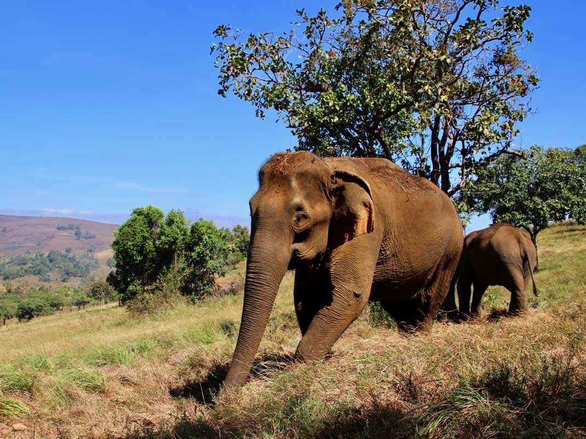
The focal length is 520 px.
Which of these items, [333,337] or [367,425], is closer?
[367,425]

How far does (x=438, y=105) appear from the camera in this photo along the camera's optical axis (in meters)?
10.6

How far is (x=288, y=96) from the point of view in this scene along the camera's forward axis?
430 inches

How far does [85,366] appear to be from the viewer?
7301 millimetres

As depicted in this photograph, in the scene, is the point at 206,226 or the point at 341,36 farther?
the point at 206,226

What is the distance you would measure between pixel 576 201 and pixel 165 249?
2490 centimetres

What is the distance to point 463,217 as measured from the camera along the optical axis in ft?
44.3

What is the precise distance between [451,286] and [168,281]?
814 inches

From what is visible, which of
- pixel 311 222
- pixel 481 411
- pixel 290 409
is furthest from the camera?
pixel 311 222

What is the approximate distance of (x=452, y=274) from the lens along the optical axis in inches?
349

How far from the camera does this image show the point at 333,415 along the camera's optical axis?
401 centimetres

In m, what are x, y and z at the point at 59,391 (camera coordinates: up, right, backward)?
(-2.16, -2.93, -6.52)

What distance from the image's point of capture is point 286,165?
5.82 metres

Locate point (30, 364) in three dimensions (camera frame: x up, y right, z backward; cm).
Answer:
(-232, -420, -831)

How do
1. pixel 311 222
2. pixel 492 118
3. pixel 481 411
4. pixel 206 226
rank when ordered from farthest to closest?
pixel 206 226 → pixel 492 118 → pixel 311 222 → pixel 481 411

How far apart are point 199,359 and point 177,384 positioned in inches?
35.8

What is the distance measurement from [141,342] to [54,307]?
7327 cm

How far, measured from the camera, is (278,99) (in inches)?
434

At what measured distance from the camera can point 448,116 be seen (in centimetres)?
1028

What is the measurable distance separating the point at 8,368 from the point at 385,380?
5955mm

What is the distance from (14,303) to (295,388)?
257 ft

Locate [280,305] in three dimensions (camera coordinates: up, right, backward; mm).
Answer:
(-2850, -398, -17110)

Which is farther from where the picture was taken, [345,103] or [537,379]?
[345,103]
